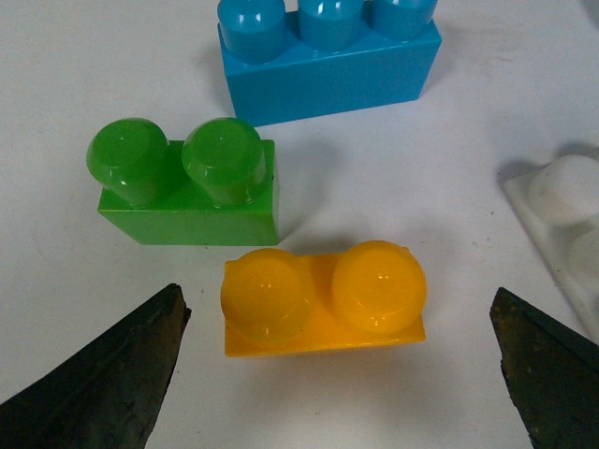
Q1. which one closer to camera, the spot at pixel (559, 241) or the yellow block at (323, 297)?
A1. The yellow block at (323, 297).

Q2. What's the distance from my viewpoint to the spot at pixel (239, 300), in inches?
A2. I'd say 4.0 inches.

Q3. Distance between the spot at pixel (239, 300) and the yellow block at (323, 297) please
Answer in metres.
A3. It's about 0.028 metres.

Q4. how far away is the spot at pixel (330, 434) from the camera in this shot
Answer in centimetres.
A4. It's 13.9 centimetres away.

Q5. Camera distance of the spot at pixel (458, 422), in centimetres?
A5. It's about 14.0 centimetres away.

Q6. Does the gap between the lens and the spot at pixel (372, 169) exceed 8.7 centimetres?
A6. yes

